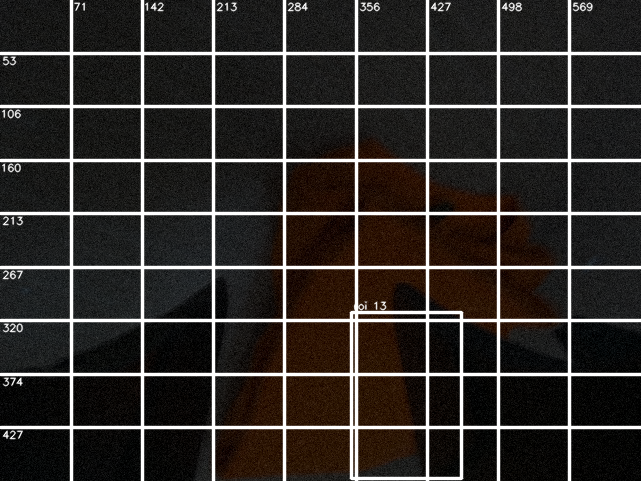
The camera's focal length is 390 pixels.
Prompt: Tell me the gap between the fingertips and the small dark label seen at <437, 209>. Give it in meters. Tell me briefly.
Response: Estimated at 0.138 meters.

